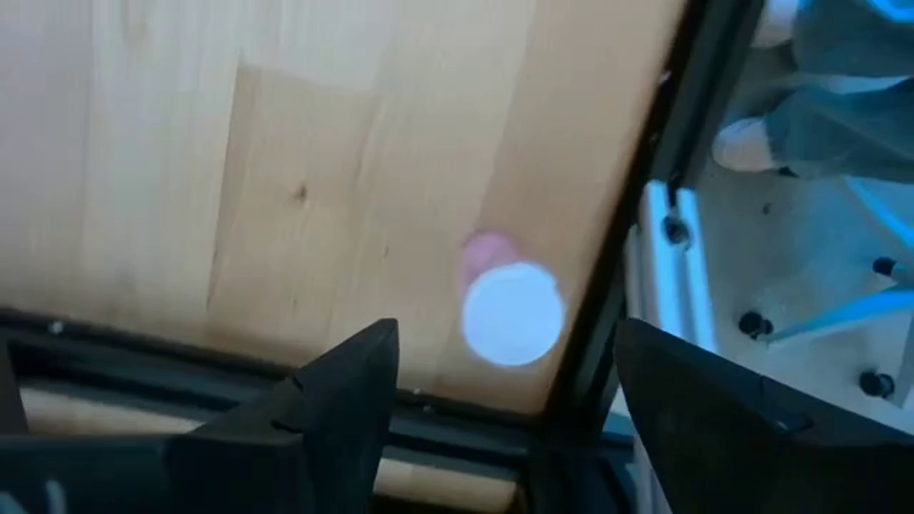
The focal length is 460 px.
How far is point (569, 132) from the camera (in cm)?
17.0
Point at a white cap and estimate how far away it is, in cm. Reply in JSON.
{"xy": [511, 300], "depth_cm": 12.1}
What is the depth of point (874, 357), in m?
1.153
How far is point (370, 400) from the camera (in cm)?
8.5
